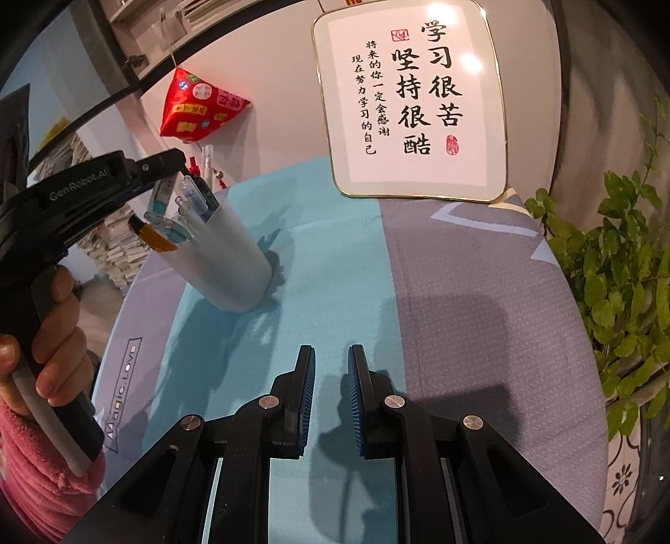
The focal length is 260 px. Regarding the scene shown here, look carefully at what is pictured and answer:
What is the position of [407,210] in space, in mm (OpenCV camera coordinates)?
(75, -76, 245)

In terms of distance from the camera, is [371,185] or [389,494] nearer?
[389,494]

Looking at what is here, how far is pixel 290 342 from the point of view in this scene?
0.199 meters

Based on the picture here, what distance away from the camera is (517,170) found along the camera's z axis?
52.1cm

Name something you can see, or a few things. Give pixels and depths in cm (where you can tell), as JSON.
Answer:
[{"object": "cup", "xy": [226, 255], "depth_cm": 19.2}, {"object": "yellow cutter", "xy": [153, 234]}, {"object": "green plant", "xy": [620, 268]}]

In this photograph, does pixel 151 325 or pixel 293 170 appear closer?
pixel 151 325

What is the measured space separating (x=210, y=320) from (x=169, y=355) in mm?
67

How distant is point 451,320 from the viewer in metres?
0.168

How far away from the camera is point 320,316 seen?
206mm

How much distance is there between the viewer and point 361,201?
0.275 m

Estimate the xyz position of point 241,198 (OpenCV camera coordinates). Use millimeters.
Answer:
(-148, -142, 382)

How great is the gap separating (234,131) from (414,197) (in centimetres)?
51.3

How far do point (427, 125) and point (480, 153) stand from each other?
0.193 ft

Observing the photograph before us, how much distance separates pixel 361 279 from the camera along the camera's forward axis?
0.703ft

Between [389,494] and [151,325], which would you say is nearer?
[389,494]

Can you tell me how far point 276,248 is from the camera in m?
0.273

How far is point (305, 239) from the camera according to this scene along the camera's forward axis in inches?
10.53

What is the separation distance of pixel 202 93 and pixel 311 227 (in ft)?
1.377
